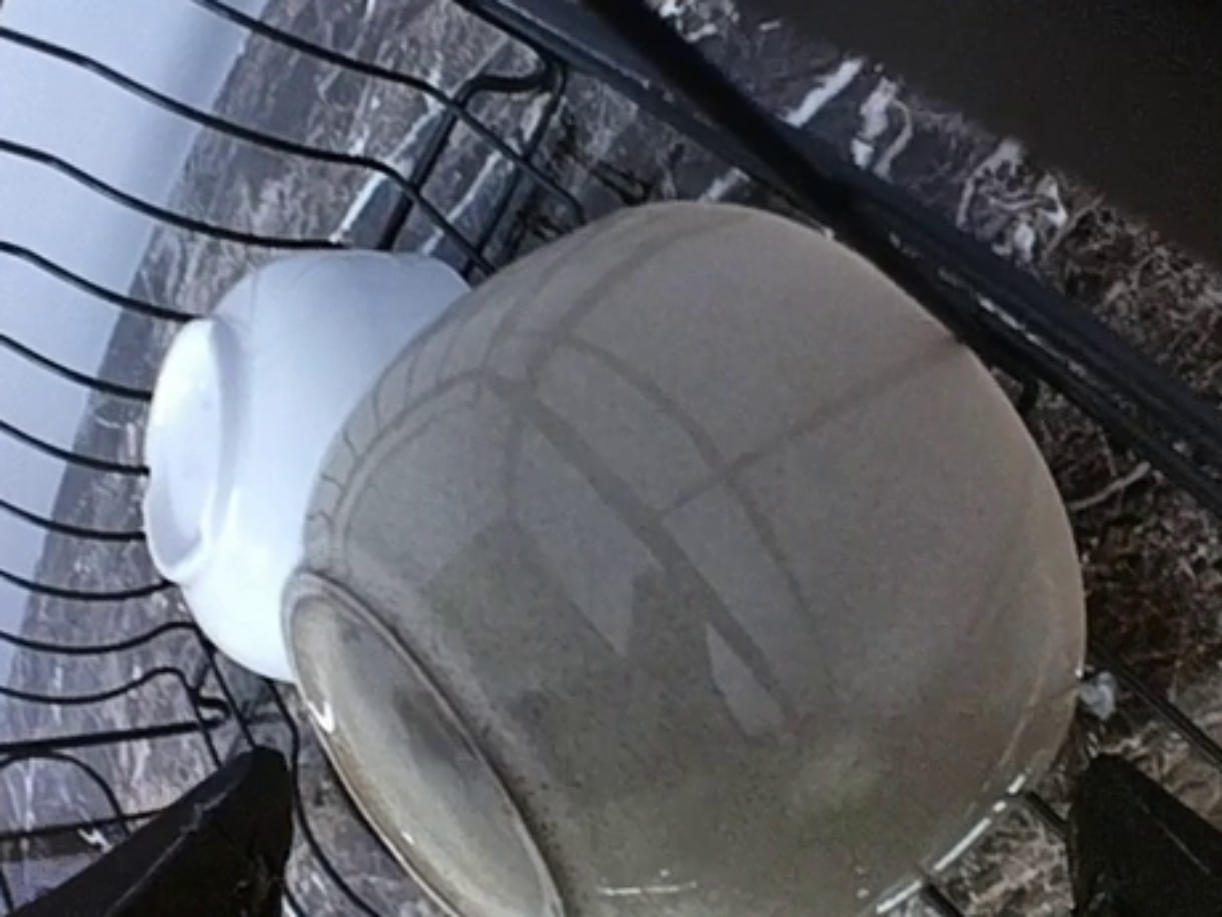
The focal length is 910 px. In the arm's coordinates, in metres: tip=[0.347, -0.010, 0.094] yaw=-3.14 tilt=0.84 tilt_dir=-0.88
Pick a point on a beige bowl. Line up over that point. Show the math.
Beige bowl: at (684, 607)
Where the gripper would land: (682, 819)
Offset right in the image: about 0.004 m
Offset up in the image: about 0.025 m
Image right, in the arm's axes = (cos(yaw), sin(yaw)) = (cos(-3.14), sin(-3.14)) = (-1.000, -0.002)
Image up, in the arm's axes = (-sin(yaw), cos(yaw)) = (0.002, -1.000)
Move = offset right * image right + offset up * image up = 0.004 * (-1.000, -0.002) + 0.025 * (0.002, -1.000) = (-0.004, -0.025) m
New position = tip + move = (0.347, -0.010) + (-0.004, -0.025) = (0.343, -0.035) m
Length of the move = sqrt((-0.004)^2 + (-0.025)^2) = 0.025 m
Already lined up (within 0.02 m)? 0.025 >= 0.02, so no
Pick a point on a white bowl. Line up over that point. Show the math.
White bowl: at (259, 384)
Where the gripper would land: (682, 819)
Offset right in the image: about -0.107 m
Offset up in the image: about 0.058 m
Image right, in the arm's axes = (cos(yaw), sin(yaw)) = (cos(-3.14), sin(-3.14)) = (-1.000, -0.002)
Image up, in the arm's axes = (-sin(yaw), cos(yaw)) = (0.002, -1.000)
Move = offset right * image right + offset up * image up = -0.107 * (-1.000, -0.002) + 0.058 * (0.002, -1.000) = (0.107, -0.058) m
New position = tip + move = (0.347, -0.010) + (0.107, -0.058) = (0.454, -0.068) m
Length of the move = sqrt(0.107^2 + (-0.058)^2) = 0.122 m
Already lined up (within 0.02 m)? 0.122 >= 0.02, so no
